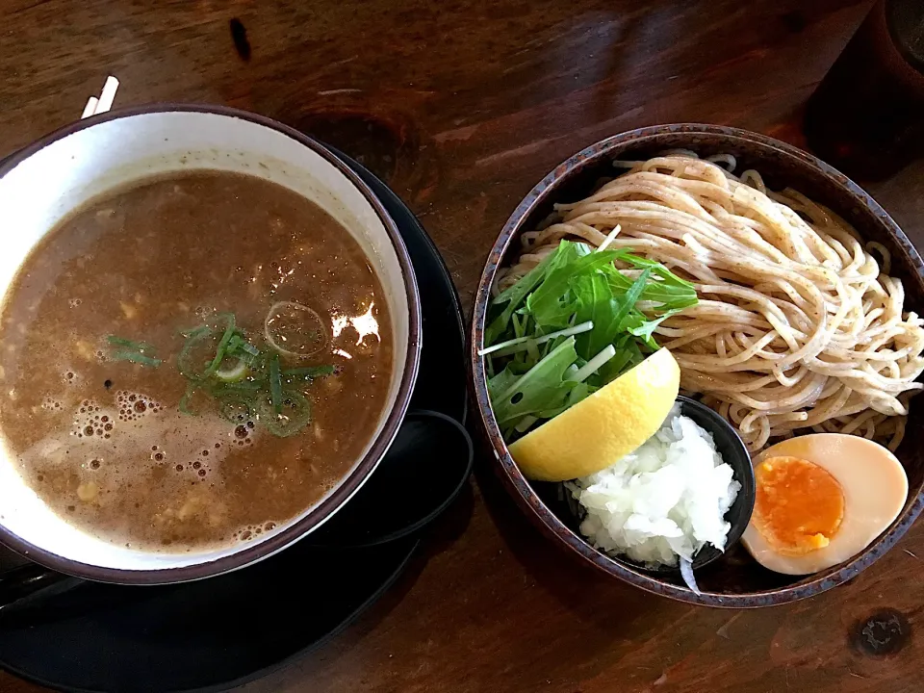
So how long's the lemon wedge?
a: 27.5 centimetres b: 6.0 centimetres c: 58.9 centimetres d: 12.9 centimetres
b
Next, the distance between the lemon wedge at 603,423 and the halved soft-boiled egg at 822,500.
a: 3.3 centimetres b: 16.2 centimetres c: 9.5 centimetres d: 5.6 centimetres
c
width of the halved soft-boiled egg?
a: 4.7 centimetres b: 10.2 centimetres
a
